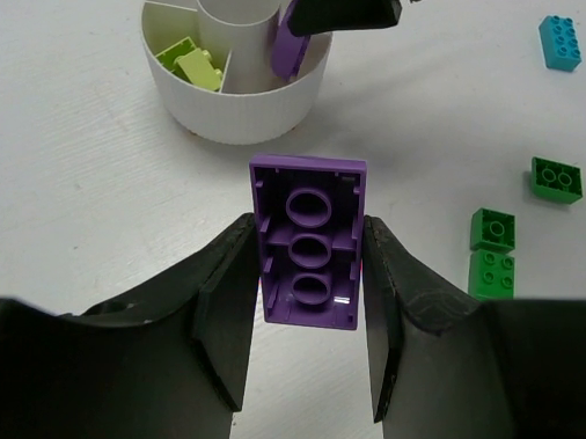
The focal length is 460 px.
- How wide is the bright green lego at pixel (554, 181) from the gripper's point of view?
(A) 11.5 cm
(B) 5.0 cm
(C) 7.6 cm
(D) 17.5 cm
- B
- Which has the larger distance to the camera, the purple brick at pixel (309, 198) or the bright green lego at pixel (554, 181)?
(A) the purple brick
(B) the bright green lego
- B
